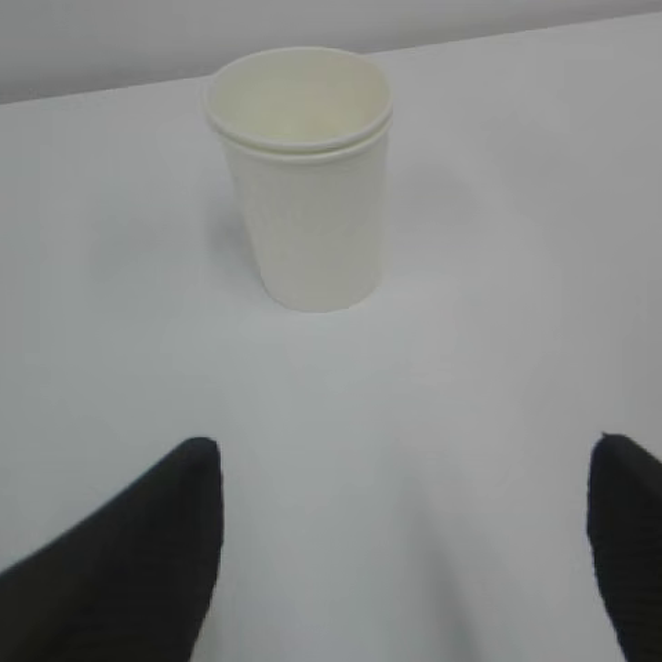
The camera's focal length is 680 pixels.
> How wide does the hand have to open to take the paper cup? A rough figure will do.
6 cm.
